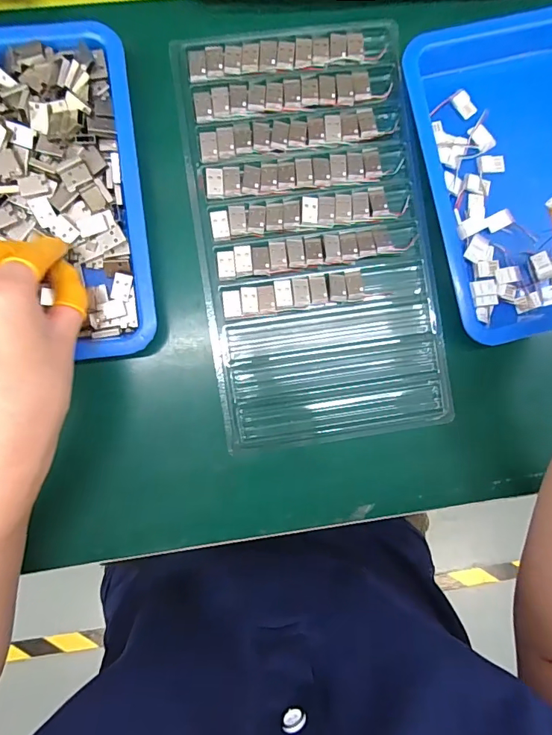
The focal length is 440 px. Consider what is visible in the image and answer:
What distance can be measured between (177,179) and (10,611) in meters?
0.311

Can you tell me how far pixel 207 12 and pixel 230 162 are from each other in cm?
10.7

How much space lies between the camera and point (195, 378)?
0.316 m

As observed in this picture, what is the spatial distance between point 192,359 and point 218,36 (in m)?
0.229

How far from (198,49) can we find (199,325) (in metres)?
0.192

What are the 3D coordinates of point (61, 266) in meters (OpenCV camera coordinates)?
(-0.133, -0.063, 0.272)

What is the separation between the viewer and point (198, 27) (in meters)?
0.309

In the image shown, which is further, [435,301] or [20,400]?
[435,301]

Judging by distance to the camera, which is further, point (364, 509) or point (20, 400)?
point (364, 509)

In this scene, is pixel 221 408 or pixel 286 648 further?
pixel 221 408

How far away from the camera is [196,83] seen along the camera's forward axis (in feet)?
1.008

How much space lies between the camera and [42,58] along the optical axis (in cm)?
28.7

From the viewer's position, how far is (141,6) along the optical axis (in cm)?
30.9

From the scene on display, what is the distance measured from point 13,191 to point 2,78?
72 mm

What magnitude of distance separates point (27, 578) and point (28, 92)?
114.2 cm

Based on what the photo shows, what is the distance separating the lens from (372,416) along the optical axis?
32.6 centimetres

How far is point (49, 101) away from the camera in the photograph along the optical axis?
0.929 feet

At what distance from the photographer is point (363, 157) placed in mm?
315

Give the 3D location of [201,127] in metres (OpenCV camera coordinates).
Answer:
(-0.053, -0.169, 0.308)

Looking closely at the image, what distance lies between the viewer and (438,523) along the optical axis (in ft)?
3.685

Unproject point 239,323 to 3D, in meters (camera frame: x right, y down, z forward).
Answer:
(-0.026, -0.031, 0.309)
